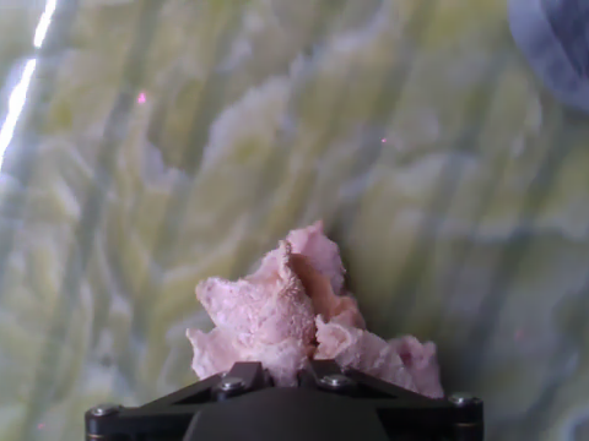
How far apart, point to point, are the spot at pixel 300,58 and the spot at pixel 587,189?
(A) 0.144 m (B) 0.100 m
A
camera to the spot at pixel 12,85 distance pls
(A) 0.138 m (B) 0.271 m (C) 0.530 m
B
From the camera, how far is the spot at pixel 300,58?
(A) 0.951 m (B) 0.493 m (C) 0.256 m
C
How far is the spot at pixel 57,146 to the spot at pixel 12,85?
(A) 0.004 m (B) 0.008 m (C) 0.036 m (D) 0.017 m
C
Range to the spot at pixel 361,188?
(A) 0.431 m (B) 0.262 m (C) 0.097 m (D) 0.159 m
B
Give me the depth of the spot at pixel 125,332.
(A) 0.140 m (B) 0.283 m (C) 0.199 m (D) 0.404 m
B
